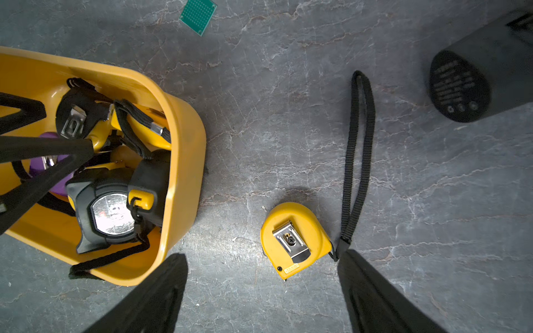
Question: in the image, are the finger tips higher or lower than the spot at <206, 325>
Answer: Higher.

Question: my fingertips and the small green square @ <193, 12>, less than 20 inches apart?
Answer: Yes.

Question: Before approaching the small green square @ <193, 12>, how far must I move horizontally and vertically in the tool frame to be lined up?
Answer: Left by 2.8 inches, then up by 5.1 inches.

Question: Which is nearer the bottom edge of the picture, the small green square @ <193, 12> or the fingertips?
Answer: The fingertips.

